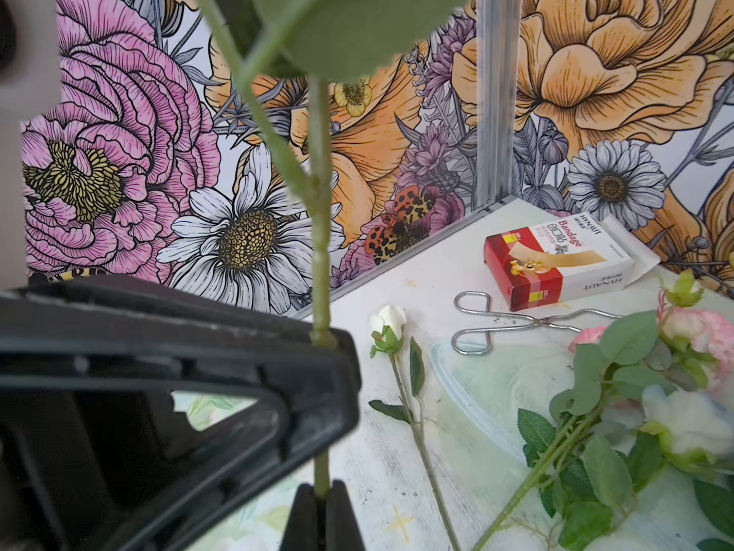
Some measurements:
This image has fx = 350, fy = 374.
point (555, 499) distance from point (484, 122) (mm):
504
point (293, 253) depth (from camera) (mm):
559
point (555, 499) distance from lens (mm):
320
